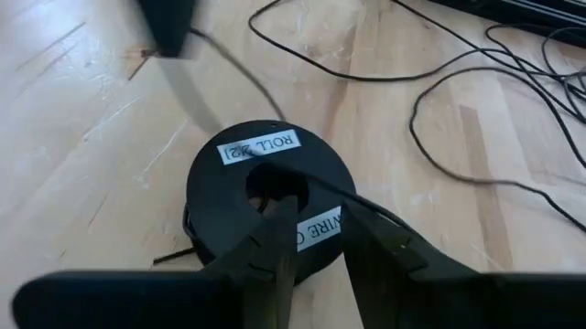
Q: What's the distance to point (x=483, y=207) from the camera position?
(a) 3.4 cm (b) 10.1 cm (c) 17.4 cm (d) 5.8 cm
A: c
Q: distance from camera to point (x=365, y=161)?
(a) 10.6 cm (b) 6.3 cm (c) 17.8 cm
A: c
Q: What is the true 3D distance from point (x=33, y=153) to point (x=438, y=210)?
(a) 59.8 cm (b) 21.2 cm (c) 12.6 cm (d) 35.6 cm
A: b
Q: How far from the camera would you say point (x=33, y=153) is?
(a) 2.4 cm (b) 14.2 cm (c) 7.8 cm (d) 4.3 cm
A: b
